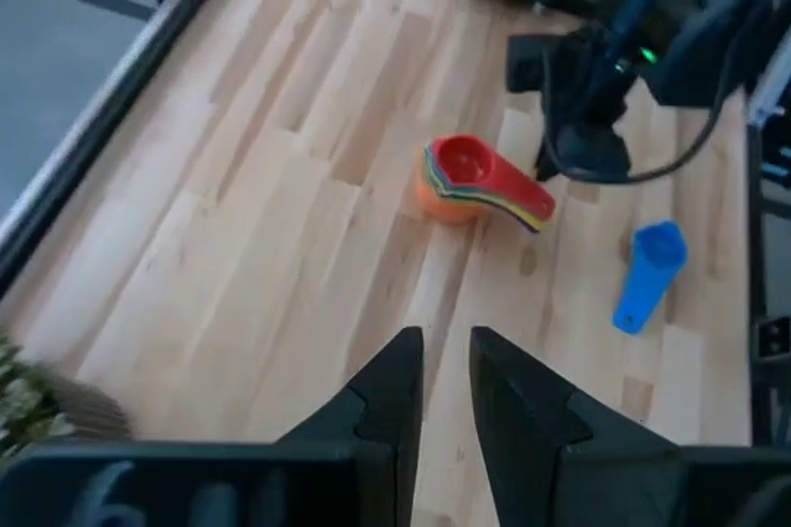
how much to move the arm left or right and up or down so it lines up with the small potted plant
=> 0.223 m left, then 0.100 m down
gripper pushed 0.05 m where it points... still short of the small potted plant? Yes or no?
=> yes
